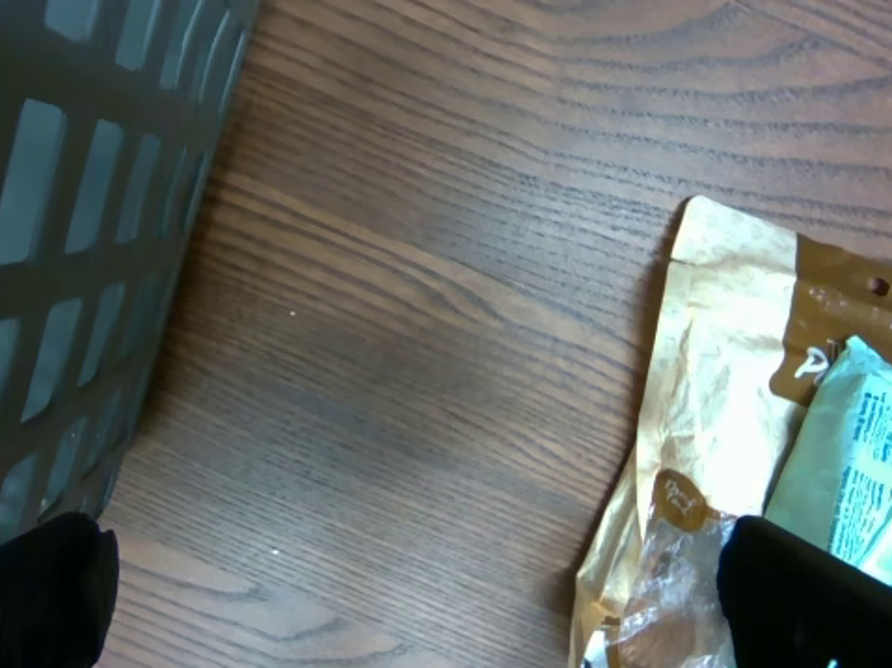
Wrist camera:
Left/right offset of the teal packet with respect to the end effector? A rough figure will do.
Answer:
Right: 16 cm.
How much reach is still needed along the approach axis to get level with the teal packet? A rough figure will do.
Answer:
Approximately 8 cm.
